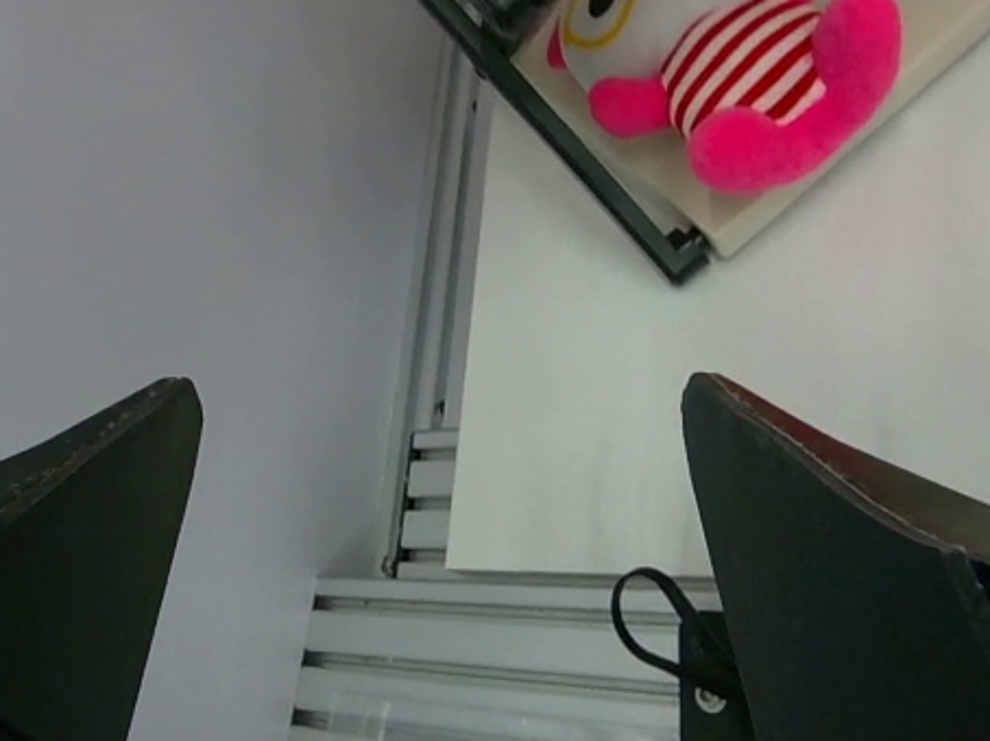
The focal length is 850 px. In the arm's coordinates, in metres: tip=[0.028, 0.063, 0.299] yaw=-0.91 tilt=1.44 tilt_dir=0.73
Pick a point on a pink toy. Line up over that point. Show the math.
Pink toy: pixel (698, 35)
Where the gripper would land: (777, 640)
Gap right in the image ≈ 0.035 m (measured in the arm's xy plane; from this camera angle, the point appears left of the landing spot)
Gap up in the image ≈ 0.253 m
Image right, in the arm's axes = (cos(yaw), sin(yaw)) = (cos(-0.91), sin(-0.91)) = (0.614, -0.790)
Image up, in the arm's axes = (-sin(yaw), cos(yaw)) = (0.790, 0.614)
Move = gap right × image right + gap up × image up = 0.035 × (0.614, -0.790) + 0.253 × (0.790, 0.614) = (0.221, 0.128) m
Target = tip + move = (0.028, 0.063) + (0.221, 0.128) = (0.249, 0.191) m
Length of the move = √(0.221² + 0.128²) = 0.255 m
Lined up before moving (within 0.02 m)? 0.255 ≥ 0.02, so no
